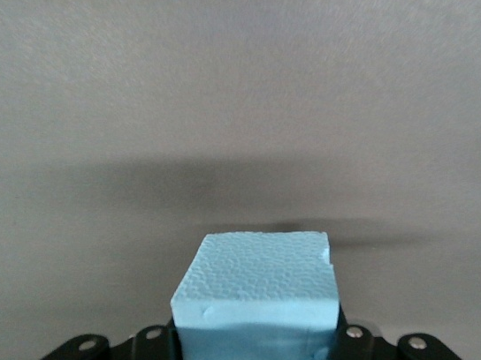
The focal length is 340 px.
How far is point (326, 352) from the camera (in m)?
0.120
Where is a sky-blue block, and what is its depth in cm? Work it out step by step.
Pixel: (255, 302)
Edges: (173, 314), (338, 314)
Apparent span = 338 − 173 = 165 px
True span ≈ 5.7 cm
Distance = focal length × true span ÷ apparent span = 340 × 5.7 ÷ 165 = 11.7 cm
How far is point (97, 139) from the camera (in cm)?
20.6
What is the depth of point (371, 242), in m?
0.213
